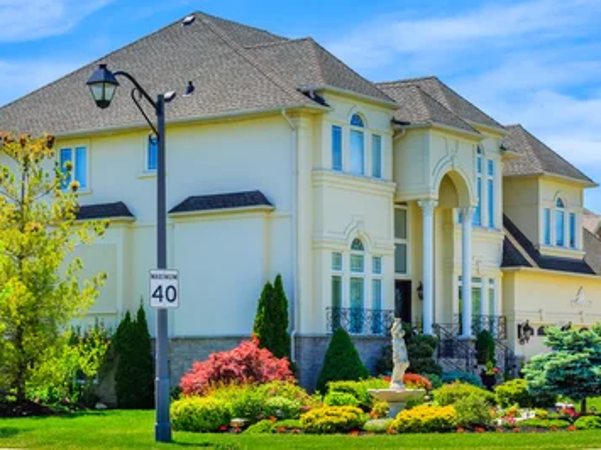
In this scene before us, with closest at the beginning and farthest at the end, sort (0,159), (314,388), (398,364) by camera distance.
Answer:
(398,364) < (314,388) < (0,159)

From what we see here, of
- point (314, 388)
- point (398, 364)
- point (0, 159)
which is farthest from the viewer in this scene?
point (0, 159)

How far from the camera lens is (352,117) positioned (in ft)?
121

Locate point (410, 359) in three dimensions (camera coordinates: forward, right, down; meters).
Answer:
(36.79, 3.02, 3.70)

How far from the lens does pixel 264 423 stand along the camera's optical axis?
26.7m

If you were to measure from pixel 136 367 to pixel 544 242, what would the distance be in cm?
1803

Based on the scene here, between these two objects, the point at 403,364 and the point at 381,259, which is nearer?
the point at 403,364

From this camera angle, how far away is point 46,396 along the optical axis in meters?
34.1

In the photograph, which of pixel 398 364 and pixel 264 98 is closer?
pixel 398 364

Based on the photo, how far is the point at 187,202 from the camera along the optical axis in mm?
37303

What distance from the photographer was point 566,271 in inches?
1879

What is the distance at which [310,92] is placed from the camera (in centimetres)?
3564

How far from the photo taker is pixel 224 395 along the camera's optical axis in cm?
2845

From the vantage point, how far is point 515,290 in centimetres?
4534

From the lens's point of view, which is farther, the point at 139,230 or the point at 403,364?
the point at 139,230

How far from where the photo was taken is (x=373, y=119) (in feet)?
123

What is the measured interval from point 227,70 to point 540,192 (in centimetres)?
1457

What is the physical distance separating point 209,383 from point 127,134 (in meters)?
10.5

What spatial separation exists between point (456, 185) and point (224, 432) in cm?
1604

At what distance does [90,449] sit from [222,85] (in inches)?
645

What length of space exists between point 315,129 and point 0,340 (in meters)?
10.1

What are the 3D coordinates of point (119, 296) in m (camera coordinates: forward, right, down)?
(38.23, -5.10, 2.03)

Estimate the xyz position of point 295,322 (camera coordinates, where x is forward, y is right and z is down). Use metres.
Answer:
(35.32, -0.13, 2.56)
